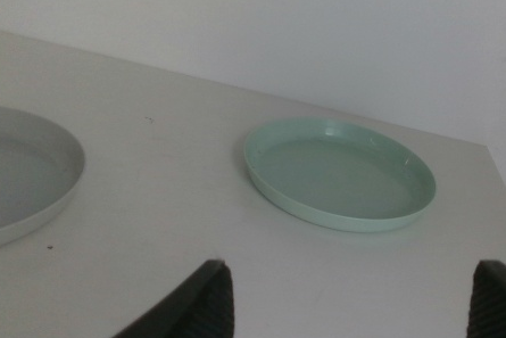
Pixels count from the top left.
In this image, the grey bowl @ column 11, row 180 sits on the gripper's left.
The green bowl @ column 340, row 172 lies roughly 395 mm from the fingertips.
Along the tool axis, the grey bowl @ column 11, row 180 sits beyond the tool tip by 254 mm.
